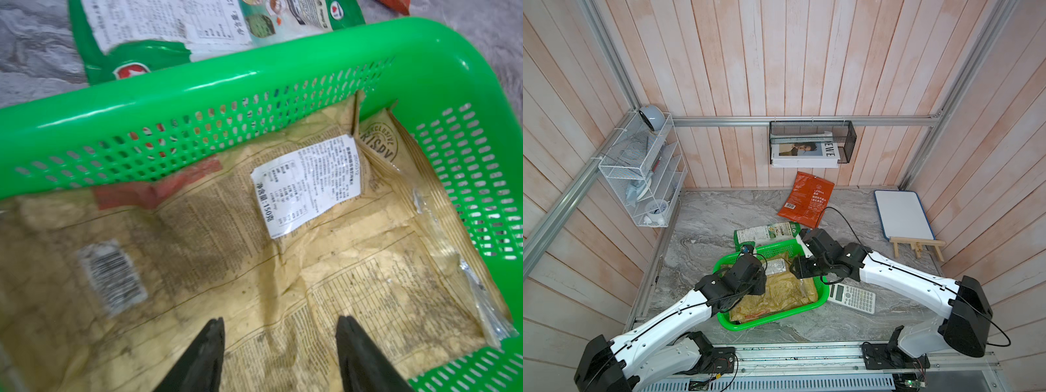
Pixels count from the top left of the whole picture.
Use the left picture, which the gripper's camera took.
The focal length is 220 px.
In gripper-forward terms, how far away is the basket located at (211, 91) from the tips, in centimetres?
About 6.5 cm.
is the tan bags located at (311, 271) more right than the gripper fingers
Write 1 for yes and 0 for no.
1
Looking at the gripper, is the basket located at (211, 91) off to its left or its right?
That's left.
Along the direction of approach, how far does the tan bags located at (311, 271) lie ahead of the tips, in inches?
Close to 2.6 in.
